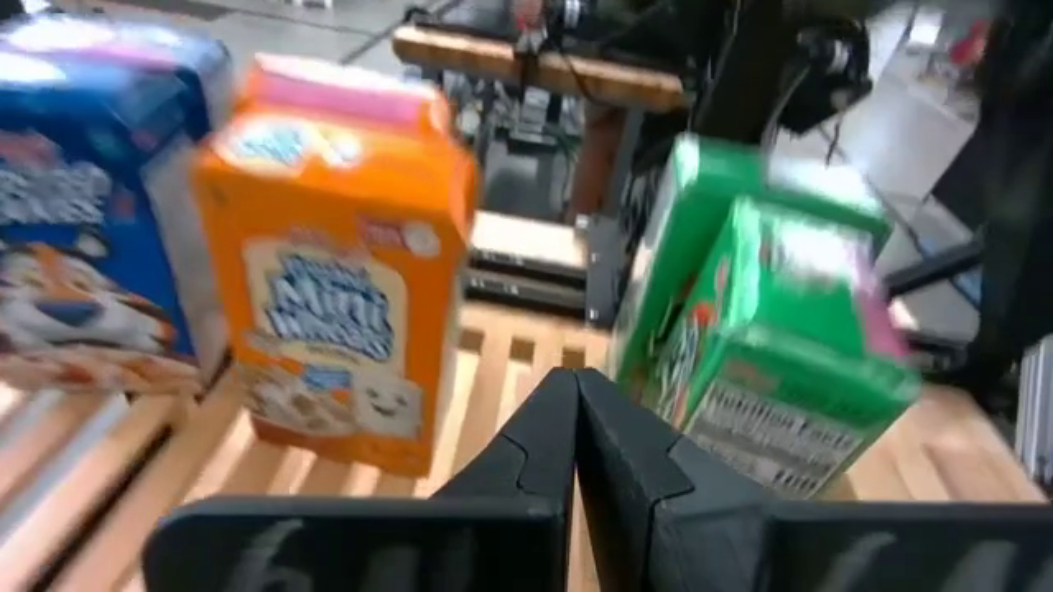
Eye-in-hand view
[request] What gripper opening do I need for the orange box @ (338, 198)? (in cm) Digits only.
[reply] 7.4
[request] At what distance from the camera does the orange box @ (338, 198) appear? (in cm) Digits only.
[reply] 14.2
[request] Which is farther away in this picture, the green cereal box @ (783, 380) or the blue cereal box @ (111, 318)?
[reply] blue cereal box
